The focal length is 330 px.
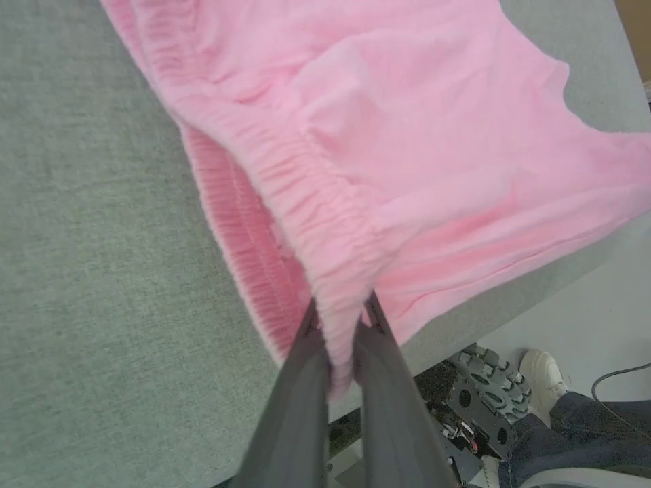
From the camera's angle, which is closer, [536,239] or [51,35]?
[51,35]

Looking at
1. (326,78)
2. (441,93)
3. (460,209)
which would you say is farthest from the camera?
(441,93)

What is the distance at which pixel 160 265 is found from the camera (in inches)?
5.27

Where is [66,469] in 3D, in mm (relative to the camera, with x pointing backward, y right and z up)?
(-120, -89, -77)

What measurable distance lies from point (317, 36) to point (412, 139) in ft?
0.232

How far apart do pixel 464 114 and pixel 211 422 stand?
21.1 cm

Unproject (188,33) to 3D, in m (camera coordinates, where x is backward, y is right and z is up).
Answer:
(-0.133, -0.054, 0.082)

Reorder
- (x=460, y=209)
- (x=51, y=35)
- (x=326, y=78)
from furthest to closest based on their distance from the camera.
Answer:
(x=460, y=209) > (x=326, y=78) > (x=51, y=35)

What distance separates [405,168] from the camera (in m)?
0.176

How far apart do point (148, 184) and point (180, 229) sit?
0.020 m

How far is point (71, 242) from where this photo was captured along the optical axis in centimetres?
12.1

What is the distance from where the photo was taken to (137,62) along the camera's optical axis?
0.126 m

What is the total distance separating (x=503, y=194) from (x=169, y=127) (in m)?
0.176

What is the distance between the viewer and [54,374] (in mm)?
120

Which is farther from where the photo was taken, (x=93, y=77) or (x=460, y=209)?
(x=460, y=209)

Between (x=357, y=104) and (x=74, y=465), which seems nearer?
(x=74, y=465)

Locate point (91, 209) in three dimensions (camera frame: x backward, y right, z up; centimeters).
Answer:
(-12.4, -8.2, 1.2)

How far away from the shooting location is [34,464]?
11.7cm

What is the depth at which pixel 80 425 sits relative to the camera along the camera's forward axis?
123 millimetres

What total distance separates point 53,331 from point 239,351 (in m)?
0.064

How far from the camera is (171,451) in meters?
0.133

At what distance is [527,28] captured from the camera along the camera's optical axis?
26.7 centimetres

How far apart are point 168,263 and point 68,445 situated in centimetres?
7.0
